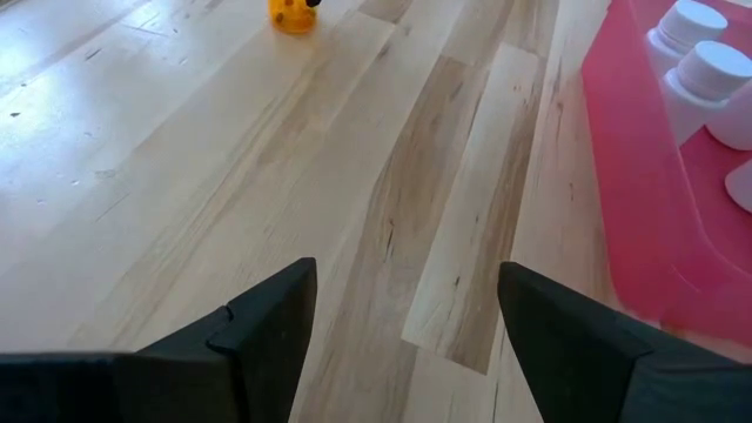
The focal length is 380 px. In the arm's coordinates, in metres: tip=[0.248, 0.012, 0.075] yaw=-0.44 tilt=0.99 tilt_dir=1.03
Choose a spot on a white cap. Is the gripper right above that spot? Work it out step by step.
White cap: pixel (713, 69)
Going straight down, the gripper lands at: (373, 361)
Error right in the image ~ 0.191 m
Error up in the image ~ 0.154 m
Image right, in the arm's axes = (cos(yaw), sin(yaw)) = (cos(-0.44), sin(-0.44)) = (0.905, -0.426)
Image up, in the arm's axes = (-sin(yaw), cos(yaw)) = (0.426, 0.905)
Move = error right * image right + error up * image up = 0.191 * (0.905, -0.426) + 0.154 * (0.426, 0.905) = (0.238, 0.058) m
New position = tip + move = (0.248, 0.012) + (0.238, 0.058) = (0.486, 0.070) m
Length of the move = sqrt(0.238**2 + 0.058**2) = 0.245 m
Lined up (within 0.02 m)? 0.245 >= 0.02, so no
